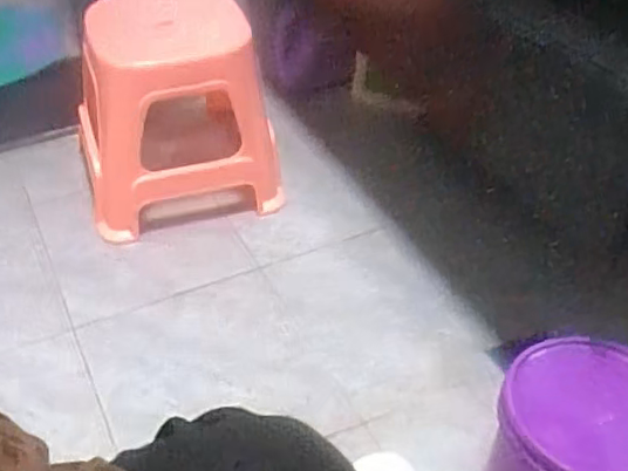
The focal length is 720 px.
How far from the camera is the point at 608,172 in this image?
1111 millimetres

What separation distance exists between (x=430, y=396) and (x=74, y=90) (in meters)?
0.89

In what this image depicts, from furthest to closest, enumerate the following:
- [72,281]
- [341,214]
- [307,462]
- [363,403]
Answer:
[341,214] → [72,281] → [363,403] → [307,462]

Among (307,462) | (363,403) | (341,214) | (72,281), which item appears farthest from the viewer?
(341,214)

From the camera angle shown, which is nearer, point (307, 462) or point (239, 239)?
point (307, 462)

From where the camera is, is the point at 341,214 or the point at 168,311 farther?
the point at 341,214

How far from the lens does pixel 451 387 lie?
3.338 ft

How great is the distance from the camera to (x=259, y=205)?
1194 millimetres

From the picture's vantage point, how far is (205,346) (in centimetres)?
102.2

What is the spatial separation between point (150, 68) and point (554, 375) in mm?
623

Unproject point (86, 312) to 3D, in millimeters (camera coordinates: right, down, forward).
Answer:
(-346, 117, 1055)

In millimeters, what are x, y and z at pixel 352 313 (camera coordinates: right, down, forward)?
(52, 114, 1085)

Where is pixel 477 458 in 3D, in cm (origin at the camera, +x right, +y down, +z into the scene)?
(19.4, 27.2, 93.3)

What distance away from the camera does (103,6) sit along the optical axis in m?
1.08

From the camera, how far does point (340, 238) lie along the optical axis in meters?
1.19

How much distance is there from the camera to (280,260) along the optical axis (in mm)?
1158

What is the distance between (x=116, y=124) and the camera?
3.457ft

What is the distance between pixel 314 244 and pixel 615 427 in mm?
532

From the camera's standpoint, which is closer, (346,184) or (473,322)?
(473,322)

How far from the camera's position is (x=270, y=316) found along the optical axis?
3.472 feet

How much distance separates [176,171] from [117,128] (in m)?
0.12

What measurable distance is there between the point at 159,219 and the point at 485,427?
0.56m

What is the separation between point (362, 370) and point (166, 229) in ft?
1.22
